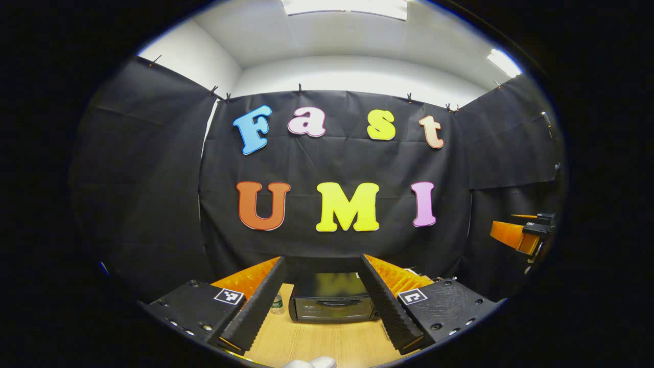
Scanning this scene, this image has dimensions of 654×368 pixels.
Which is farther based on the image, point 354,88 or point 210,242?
point 354,88

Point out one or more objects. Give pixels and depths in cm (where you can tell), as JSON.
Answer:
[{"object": "wooden table", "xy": [327, 342]}, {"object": "black electric oven", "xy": [332, 304], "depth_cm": 35.7}, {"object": "small bottle", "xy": [277, 302]}]

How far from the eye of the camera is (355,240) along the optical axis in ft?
2.619

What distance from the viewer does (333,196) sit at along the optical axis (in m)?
0.848

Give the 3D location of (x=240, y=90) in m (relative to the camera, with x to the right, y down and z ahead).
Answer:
(-0.670, -0.869, 0.936)

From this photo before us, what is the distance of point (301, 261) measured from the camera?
2.502 feet

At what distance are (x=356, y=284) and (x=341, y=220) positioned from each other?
407 millimetres

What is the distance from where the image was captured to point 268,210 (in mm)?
812

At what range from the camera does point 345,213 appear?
83.5cm

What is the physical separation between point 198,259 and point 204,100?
42.24 inches

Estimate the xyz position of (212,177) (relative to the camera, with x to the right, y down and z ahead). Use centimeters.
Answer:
(-63.6, -6.8, 75.7)

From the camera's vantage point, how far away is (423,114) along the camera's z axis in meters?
0.887

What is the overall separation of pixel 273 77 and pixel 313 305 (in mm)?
1552

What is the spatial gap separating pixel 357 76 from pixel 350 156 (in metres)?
0.831

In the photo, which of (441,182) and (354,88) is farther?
(354,88)

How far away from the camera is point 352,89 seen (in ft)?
3.200

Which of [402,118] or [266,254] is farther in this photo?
[402,118]

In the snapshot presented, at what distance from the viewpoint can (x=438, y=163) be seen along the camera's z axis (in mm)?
822
